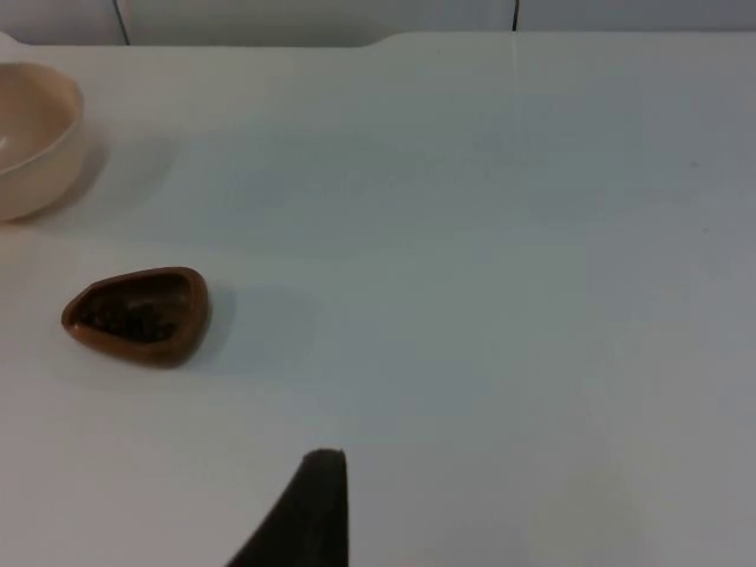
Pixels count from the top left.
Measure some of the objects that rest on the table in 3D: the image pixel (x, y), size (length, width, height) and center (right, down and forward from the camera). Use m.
- brown wooden bowl: [178, 295]; [0.094, 0.068, 0.026]; [-0.158, 0.025, 0.480] m

